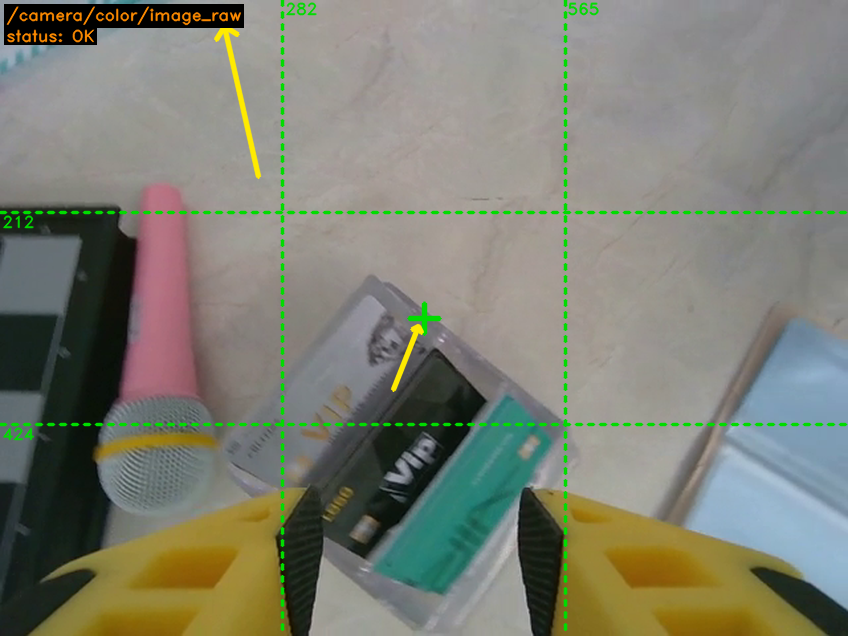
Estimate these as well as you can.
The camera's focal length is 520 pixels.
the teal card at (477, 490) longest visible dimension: 87 mm
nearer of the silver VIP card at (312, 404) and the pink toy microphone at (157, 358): the silver VIP card
